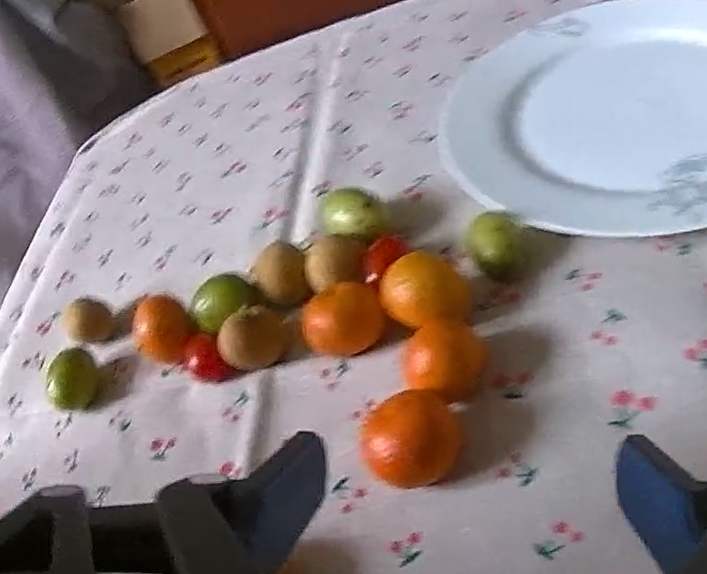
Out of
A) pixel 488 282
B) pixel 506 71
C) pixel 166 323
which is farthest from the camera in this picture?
pixel 506 71

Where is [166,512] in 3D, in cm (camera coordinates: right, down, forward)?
(-2.6, 3.0, 8.7)

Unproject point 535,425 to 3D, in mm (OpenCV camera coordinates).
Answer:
(61, 47, 220)

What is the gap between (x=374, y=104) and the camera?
1.347 feet

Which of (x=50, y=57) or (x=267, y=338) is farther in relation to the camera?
(x=50, y=57)

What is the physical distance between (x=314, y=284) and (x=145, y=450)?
0.11 m

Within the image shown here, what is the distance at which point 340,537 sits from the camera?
0.22m

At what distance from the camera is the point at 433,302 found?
0.25m

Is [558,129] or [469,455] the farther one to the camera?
[558,129]

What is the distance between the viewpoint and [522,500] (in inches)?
7.99

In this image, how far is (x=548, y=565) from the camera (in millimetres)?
184

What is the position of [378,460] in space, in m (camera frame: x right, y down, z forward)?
(0.007, 0.055, 0.213)

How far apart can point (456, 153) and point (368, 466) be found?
0.548ft

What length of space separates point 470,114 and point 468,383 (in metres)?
0.17

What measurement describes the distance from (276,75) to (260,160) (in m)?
0.11

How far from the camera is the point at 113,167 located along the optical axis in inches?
19.80

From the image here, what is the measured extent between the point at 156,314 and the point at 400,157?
15.4 cm

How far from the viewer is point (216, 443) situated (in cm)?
27.4

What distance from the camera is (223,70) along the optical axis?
1.750 feet

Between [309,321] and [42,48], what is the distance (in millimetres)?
540

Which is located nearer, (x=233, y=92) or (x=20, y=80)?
(x=233, y=92)

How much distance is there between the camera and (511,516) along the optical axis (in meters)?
0.20

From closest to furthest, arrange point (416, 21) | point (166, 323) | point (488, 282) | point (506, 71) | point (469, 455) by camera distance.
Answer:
point (469, 455) → point (488, 282) → point (166, 323) → point (506, 71) → point (416, 21)
